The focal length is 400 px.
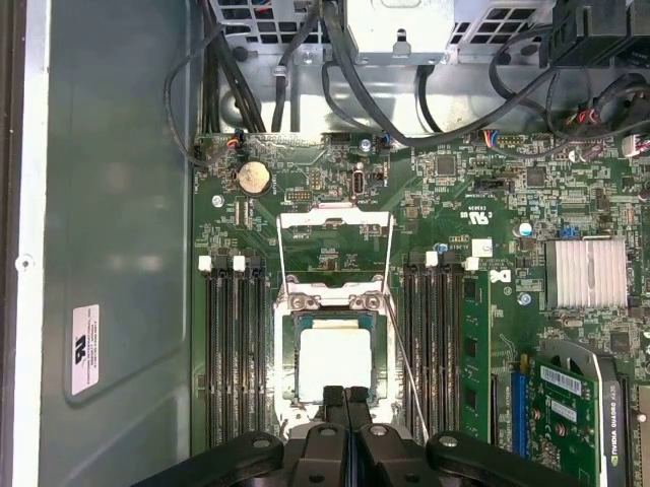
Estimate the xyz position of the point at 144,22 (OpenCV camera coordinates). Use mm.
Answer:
(-86, -109, 194)

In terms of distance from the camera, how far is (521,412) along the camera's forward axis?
24.4cm

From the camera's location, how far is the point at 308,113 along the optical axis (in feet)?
0.902

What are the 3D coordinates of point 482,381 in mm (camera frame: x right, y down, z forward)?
(90, 75, 225)

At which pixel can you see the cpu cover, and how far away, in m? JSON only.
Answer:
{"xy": [335, 215], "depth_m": 0.253}

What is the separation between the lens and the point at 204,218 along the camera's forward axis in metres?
0.258

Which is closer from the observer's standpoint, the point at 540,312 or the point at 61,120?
the point at 61,120

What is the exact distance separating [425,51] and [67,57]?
140mm

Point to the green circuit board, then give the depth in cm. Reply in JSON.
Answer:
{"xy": [447, 203], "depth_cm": 25.8}

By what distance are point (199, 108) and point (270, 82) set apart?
5.2cm

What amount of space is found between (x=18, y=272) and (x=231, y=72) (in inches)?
8.02

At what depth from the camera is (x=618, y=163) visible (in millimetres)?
259

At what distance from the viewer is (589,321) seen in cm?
25.4

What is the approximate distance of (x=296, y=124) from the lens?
27.5cm

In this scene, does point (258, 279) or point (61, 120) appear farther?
point (258, 279)

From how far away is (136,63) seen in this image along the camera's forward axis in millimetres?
185

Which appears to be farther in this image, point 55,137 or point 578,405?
point 578,405

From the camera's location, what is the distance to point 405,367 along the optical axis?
0.252 meters

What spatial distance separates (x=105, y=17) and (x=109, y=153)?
2.05 inches
